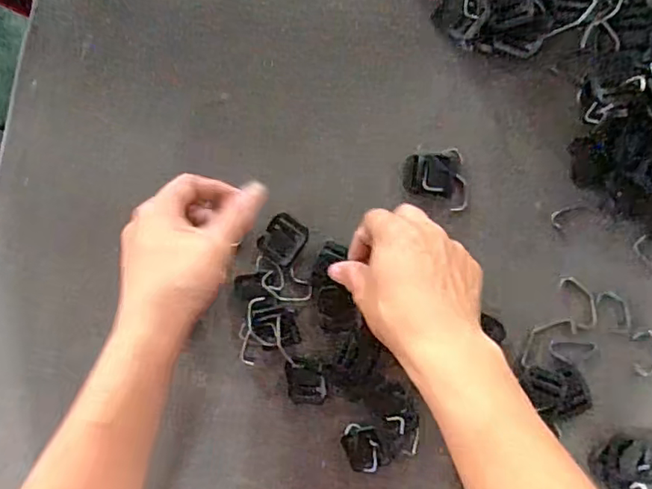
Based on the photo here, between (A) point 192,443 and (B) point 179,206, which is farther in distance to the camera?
(A) point 192,443

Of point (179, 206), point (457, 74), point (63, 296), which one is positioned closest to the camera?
point (179, 206)

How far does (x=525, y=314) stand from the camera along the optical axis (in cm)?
40.1

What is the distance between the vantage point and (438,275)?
0.324 metres

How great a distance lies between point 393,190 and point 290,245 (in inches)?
3.29

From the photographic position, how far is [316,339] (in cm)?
40.9

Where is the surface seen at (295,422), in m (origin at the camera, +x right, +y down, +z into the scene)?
(-0.023, 0.132, 0.419)

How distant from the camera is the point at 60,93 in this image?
1.403ft

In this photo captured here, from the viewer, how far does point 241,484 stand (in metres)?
0.430

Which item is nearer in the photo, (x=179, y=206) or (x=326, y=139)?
(x=179, y=206)

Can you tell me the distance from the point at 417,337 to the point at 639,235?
191 mm

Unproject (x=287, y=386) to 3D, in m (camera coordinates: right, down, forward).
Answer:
(-0.029, 0.105, 0.416)

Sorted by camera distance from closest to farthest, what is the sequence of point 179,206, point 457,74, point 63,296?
point 179,206
point 457,74
point 63,296

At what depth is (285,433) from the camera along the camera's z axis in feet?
1.387

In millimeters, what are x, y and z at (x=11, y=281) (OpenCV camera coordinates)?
(-249, 30, 429)

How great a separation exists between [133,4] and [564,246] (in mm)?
365

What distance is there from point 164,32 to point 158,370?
0.883 ft

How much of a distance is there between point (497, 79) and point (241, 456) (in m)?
0.330

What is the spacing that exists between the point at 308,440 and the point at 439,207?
196mm

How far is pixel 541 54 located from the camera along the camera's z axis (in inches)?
15.25

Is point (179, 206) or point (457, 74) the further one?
point (457, 74)

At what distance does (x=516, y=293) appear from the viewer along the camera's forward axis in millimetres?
402

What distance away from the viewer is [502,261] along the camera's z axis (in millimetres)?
401
